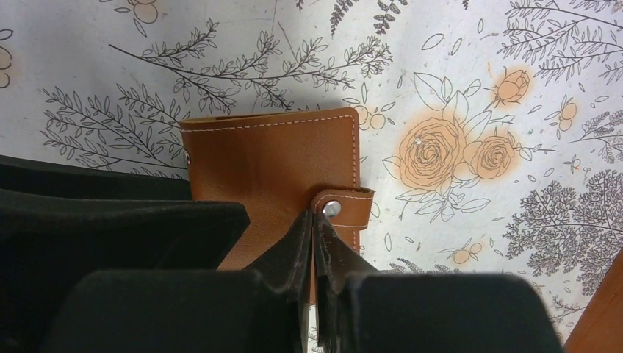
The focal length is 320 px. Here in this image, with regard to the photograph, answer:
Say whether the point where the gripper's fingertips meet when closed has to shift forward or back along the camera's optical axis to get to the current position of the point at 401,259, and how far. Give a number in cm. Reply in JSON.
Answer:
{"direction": "forward", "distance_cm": 4.7}

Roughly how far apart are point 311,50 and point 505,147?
12.6cm

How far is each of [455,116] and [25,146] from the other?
20.2 centimetres

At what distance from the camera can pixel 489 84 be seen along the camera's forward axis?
0.168 metres

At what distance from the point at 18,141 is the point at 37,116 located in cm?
1.4

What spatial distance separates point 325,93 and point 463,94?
7.5 centimetres

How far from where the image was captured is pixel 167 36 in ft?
0.427

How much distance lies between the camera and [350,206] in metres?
0.156

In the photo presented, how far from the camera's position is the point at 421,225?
0.624 feet

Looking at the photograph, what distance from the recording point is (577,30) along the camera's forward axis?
0.167m

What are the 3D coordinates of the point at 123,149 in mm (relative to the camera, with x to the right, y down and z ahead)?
(-86, -14, 142)

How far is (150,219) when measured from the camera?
0.091 meters

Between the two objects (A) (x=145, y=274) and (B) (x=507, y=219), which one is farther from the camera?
(B) (x=507, y=219)

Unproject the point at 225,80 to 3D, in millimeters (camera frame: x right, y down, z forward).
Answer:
(-40, -44, 140)

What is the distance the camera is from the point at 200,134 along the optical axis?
0.437 ft

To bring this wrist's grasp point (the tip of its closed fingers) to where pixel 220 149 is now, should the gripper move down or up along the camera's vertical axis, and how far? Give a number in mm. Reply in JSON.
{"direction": "up", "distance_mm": 31}

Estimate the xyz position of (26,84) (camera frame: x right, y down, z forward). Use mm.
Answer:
(-115, -38, 126)

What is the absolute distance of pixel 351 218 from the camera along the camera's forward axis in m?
0.159

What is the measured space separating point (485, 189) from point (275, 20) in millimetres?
151

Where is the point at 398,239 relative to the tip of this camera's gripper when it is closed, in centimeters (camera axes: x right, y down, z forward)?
(5.1, 1.7, 4.1)

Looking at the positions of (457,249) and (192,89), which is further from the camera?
(457,249)

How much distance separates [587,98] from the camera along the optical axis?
184 mm

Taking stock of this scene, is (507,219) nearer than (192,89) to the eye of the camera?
No

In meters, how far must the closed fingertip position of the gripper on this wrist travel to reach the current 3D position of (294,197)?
0.013

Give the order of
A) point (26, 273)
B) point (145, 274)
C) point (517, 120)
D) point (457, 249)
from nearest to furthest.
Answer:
point (145, 274)
point (26, 273)
point (517, 120)
point (457, 249)

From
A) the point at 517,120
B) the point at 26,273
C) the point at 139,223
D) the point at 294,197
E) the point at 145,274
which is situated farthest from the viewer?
the point at 517,120

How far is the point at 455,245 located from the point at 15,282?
0.205 meters
